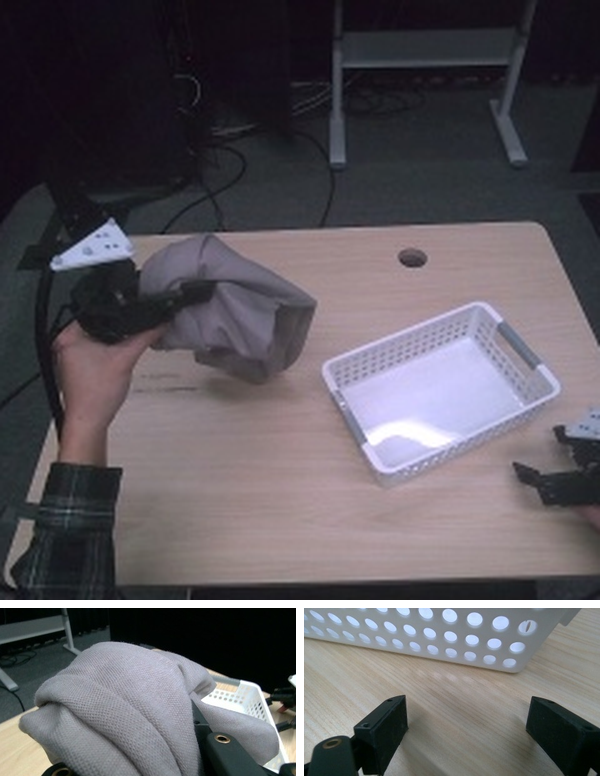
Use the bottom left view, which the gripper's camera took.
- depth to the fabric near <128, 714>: 6.1 cm
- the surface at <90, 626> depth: 257.0 cm
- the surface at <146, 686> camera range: 7.1 cm
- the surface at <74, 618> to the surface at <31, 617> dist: 56.4 cm
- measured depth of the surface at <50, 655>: 205.3 cm
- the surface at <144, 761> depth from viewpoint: 5.7 cm
